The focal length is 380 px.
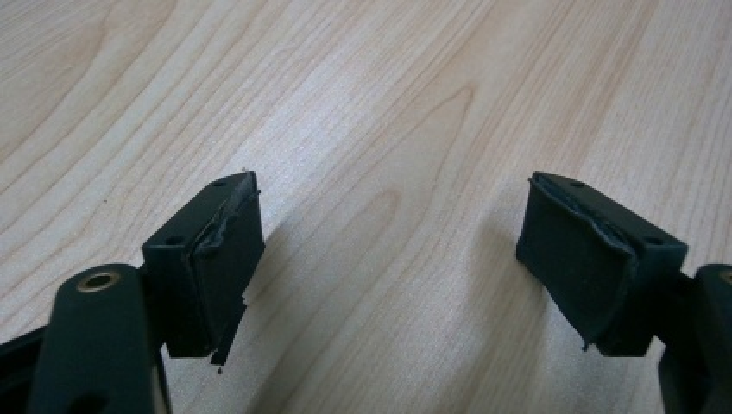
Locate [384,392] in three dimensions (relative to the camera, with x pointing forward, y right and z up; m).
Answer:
(0.088, 0.004, -0.044)

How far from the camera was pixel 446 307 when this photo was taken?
0.316 ft

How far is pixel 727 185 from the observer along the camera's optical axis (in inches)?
4.40

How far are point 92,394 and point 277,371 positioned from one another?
5.0 cm

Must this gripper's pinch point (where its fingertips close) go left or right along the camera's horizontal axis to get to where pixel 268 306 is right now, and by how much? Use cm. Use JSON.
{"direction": "left", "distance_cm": 3.5}

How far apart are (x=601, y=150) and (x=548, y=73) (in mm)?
34

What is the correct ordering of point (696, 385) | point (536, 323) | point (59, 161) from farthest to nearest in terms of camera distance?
point (59, 161), point (536, 323), point (696, 385)

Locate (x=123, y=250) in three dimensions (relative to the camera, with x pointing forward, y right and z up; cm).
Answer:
(10.2, -6.7, -1.2)

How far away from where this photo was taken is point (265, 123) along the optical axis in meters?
0.12

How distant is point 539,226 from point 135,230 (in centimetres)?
10.6

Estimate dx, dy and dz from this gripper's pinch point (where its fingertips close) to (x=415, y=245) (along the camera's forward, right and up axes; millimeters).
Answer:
(-8, 4, -9)

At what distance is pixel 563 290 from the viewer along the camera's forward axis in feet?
0.26

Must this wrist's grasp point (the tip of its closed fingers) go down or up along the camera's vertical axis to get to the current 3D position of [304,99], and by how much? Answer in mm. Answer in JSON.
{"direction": "up", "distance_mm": 38}

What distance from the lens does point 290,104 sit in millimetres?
124

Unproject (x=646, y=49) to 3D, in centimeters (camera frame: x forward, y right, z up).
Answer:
(13.5, 10.2, 5.8)

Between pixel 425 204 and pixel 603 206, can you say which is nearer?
pixel 603 206

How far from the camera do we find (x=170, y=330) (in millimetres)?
66

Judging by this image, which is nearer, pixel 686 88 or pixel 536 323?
pixel 536 323

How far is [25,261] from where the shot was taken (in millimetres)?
101

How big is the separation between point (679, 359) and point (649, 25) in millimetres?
135

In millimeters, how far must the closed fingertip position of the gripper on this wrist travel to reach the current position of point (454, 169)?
22

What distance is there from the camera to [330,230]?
10.5 centimetres

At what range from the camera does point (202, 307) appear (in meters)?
0.07

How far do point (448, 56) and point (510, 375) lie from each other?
0.10 meters

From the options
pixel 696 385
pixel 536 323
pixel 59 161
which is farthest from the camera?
pixel 59 161

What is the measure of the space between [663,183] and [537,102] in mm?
45

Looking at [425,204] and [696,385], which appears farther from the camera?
[425,204]
